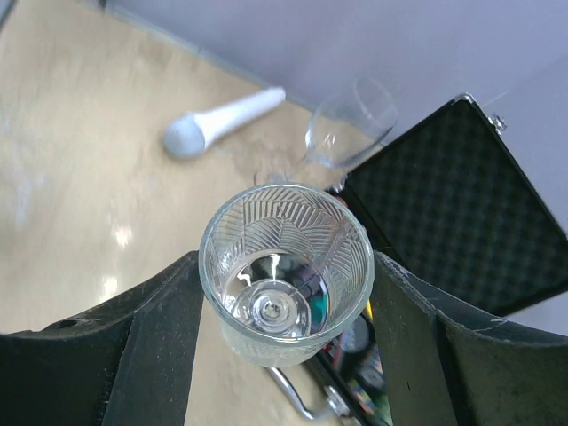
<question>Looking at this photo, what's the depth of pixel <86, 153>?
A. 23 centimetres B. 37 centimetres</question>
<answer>B</answer>
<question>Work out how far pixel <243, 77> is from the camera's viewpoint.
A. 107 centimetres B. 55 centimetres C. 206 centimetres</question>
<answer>B</answer>
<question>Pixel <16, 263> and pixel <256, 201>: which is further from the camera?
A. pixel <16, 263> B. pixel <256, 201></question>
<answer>A</answer>
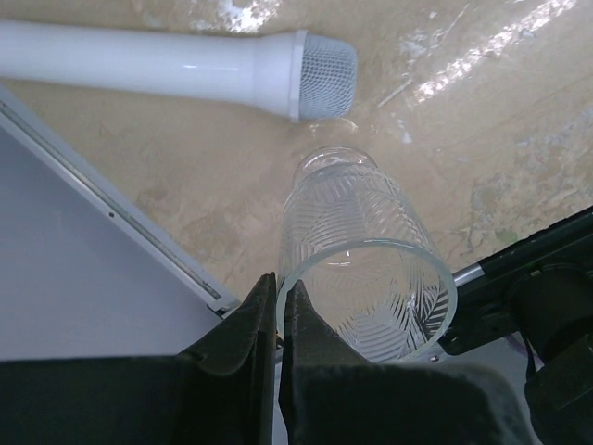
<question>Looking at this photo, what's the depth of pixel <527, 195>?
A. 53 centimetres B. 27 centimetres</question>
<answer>B</answer>
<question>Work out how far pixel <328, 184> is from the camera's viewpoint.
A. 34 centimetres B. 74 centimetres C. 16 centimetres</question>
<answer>C</answer>
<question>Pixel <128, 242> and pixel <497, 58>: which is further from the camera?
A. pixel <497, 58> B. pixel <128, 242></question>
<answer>B</answer>
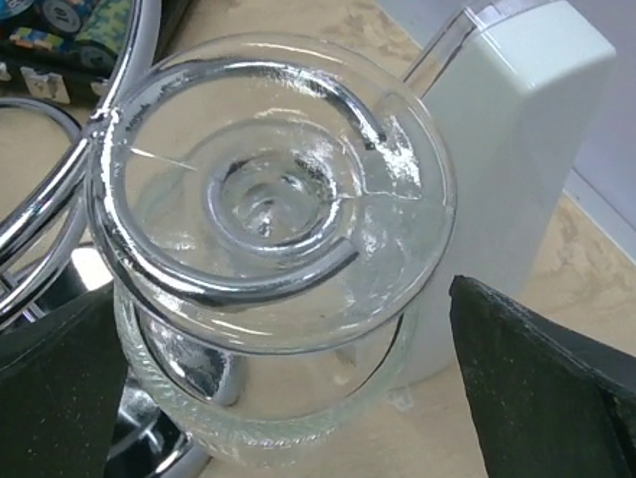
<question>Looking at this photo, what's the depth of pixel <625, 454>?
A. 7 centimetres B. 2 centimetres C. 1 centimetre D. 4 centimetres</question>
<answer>A</answer>
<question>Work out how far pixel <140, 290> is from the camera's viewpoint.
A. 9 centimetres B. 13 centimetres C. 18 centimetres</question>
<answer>A</answer>
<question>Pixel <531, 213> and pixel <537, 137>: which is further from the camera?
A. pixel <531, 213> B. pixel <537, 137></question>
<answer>A</answer>
